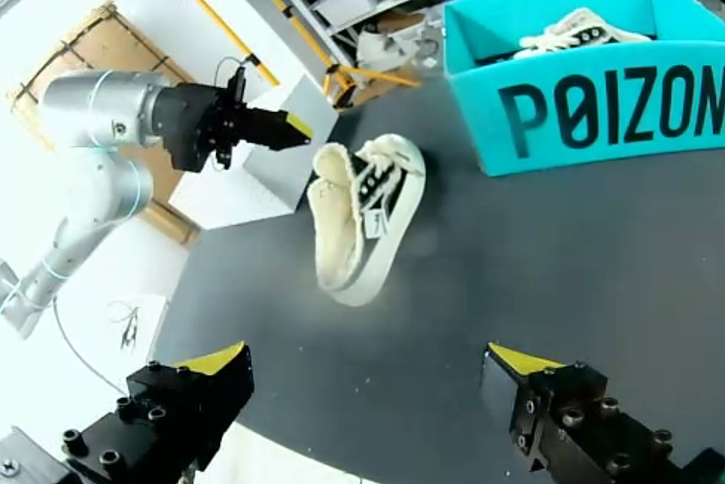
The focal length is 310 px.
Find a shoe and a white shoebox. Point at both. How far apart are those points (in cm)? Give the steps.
Shoe: pixel (365, 192), depth ≈ 37.5 cm
White shoebox: pixel (264, 183), depth ≈ 52.9 cm
Difference in the image plane ≈ 18.5 cm
Depth difference = 52.9 − 37.5 = 15.4 cm
Distance = √(difference in the image plane² + depth difference²) = √(18.5² + 15.4²) = 24.1 cm
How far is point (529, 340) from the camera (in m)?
0.260
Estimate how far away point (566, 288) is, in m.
0.264
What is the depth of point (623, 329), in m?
0.210
